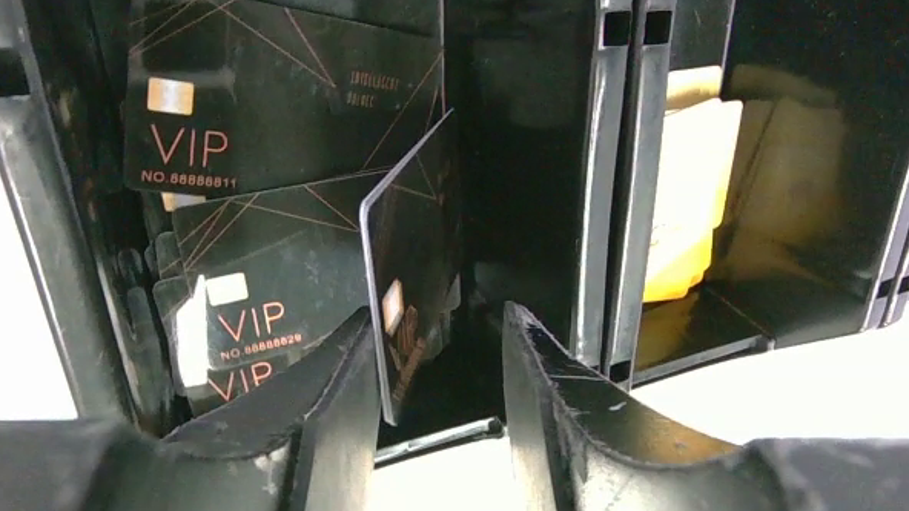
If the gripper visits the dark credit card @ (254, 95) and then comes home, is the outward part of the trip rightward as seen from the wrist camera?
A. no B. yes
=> A.
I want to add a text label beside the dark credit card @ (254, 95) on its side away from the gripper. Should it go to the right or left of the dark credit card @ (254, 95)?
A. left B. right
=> A.
